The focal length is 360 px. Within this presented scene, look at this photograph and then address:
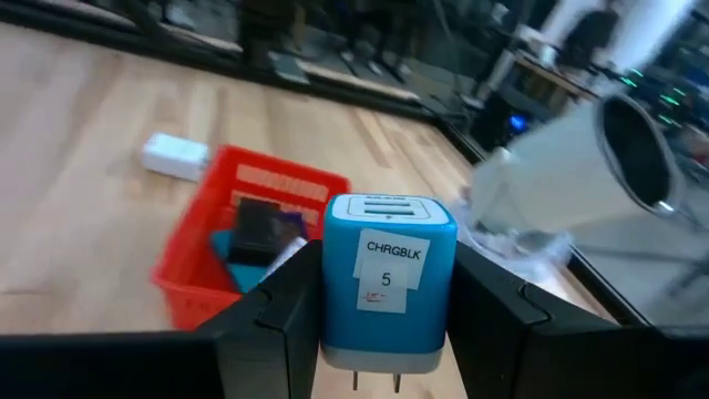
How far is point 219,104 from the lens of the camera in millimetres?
486

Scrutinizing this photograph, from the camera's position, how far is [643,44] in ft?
10.524

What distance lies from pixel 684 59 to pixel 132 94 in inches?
172.88

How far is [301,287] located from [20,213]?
0.278m

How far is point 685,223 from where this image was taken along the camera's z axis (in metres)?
3.772

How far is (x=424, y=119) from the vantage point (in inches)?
28.64

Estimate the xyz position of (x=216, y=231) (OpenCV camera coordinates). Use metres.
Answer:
(-0.105, 0.027, 0.278)

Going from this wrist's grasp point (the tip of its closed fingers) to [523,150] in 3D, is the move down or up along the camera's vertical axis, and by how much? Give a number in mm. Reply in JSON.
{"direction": "up", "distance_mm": 63}

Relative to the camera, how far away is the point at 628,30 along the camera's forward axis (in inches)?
128.91

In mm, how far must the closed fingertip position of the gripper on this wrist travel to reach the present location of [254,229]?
172

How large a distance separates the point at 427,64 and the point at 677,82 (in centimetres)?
255.3

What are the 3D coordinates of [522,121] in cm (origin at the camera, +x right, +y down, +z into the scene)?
(158.0, -69.5, 335.1)

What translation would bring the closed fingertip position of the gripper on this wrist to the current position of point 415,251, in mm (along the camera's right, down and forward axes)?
(4, -6, -25)

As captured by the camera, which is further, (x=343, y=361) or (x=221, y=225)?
(x=221, y=225)

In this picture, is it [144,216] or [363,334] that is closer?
[363,334]

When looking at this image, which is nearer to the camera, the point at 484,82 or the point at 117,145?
the point at 117,145

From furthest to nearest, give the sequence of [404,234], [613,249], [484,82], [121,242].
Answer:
[484,82], [613,249], [121,242], [404,234]

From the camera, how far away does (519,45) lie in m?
3.700

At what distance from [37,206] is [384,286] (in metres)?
0.288

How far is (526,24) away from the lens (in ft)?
12.339

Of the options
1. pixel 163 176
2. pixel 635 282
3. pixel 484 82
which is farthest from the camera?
pixel 484 82

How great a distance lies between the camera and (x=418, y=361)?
9.1 cm

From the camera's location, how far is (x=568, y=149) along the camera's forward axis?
0.304 m

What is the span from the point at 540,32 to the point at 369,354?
4381 mm

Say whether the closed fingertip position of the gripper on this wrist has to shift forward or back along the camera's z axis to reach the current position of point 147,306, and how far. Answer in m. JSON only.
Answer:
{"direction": "forward", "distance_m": 0.116}

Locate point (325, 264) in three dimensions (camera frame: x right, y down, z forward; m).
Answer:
(-0.007, 0.016, 0.087)

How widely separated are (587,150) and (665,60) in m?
4.144
